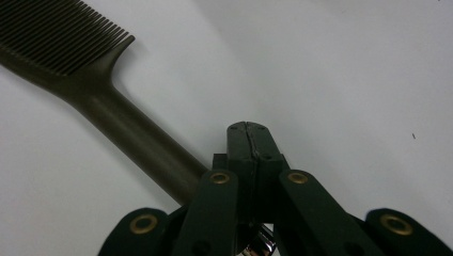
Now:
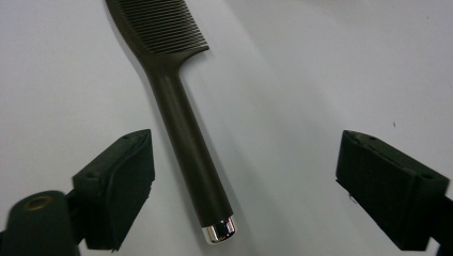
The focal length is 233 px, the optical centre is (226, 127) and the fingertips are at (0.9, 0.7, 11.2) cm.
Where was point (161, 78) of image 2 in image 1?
[90, 101]
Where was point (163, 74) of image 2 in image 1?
[89, 95]
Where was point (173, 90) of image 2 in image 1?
[116, 108]
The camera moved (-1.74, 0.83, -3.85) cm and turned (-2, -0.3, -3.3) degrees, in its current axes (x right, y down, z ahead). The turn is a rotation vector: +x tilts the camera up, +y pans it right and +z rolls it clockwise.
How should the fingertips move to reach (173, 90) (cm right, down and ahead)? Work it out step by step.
In image 1: (116, 108)
Lens distortion: small
With the camera's turn undone = (116, 108) rotated by (2, 0.3, 3.3) degrees = (119, 94)
Parallax in x = 119 - 173 = -54 px
Pixels from centre = 119 - 226 = -107 px
Depth = (focal length * move right - pixels from centre * move ahead) / parallax = (233 * (-1.74) - (-107) * (-3.85)) / (-54) = (-405.42 - 411.95) / (-54) = -817.37 / (-54) = 15.1 cm
Right of the camera = (x - centre x) * depth / focal length = (173 - 226) * 15.1 / 233 = -3.4 cm
Down from the camera = (y - centre y) * depth / focal length = (90 - 127) * 15.1 / 233 = -2.4 cm
From the fingertips = (right, down, depth) - fingertips = (-3.4, -2.4, 15.1) - (0.9, 0.7, 11.2) = (-4.3, -3.1, 3.9) cm
Would the fingertips close on that exact spot? no
